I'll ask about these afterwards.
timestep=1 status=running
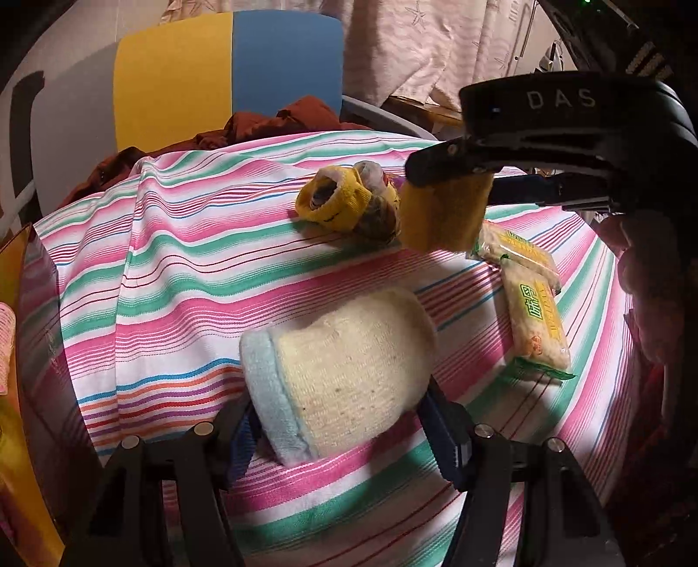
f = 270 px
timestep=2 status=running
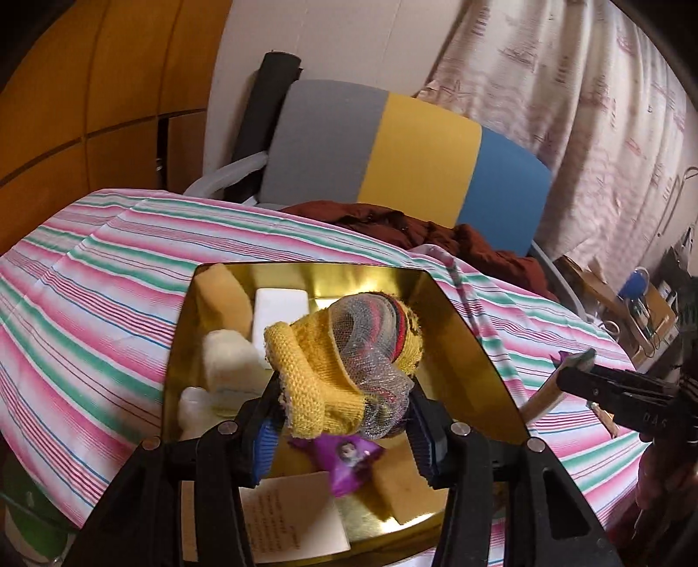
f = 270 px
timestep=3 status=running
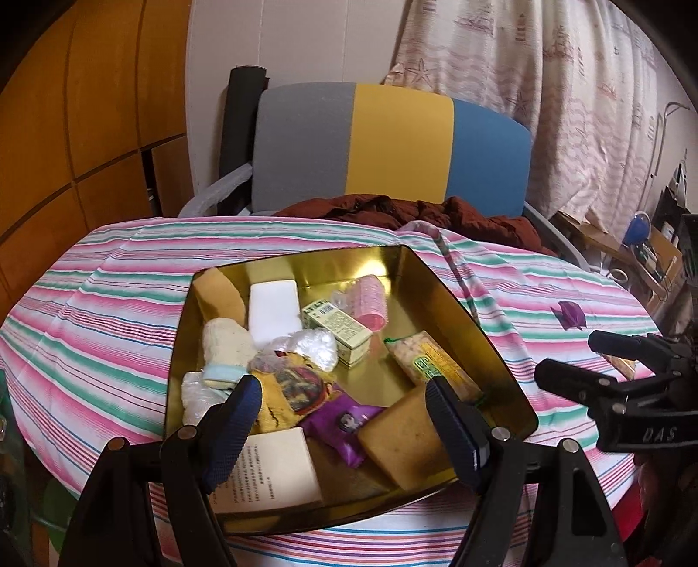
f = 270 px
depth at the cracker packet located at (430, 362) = 0.236 meters
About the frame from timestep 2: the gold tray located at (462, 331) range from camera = 0.263 meters
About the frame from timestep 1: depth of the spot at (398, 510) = 0.087 meters
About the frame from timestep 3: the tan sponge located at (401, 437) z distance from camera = 0.153 meters
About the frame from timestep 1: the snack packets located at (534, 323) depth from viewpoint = 0.145 meters
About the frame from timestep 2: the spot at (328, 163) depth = 0.866 meters
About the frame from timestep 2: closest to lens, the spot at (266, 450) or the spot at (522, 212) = the spot at (266, 450)
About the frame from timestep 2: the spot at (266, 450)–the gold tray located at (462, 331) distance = 0.242 meters
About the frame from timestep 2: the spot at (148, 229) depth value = 0.360 meters
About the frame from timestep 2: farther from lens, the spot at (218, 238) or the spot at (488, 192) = the spot at (488, 192)
